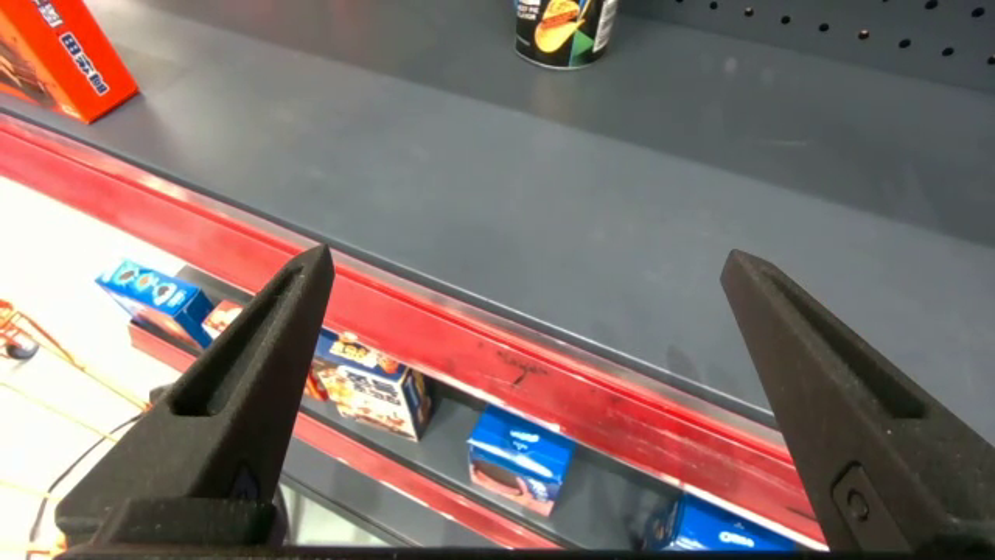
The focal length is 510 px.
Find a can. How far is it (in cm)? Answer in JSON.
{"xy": [565, 25], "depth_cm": 35.0}
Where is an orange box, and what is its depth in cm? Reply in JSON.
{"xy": [64, 70], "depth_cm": 30.8}
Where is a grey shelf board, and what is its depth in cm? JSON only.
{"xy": [557, 193], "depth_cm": 31.3}
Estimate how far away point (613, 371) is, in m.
0.233
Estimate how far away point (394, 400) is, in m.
0.490
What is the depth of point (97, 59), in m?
0.323
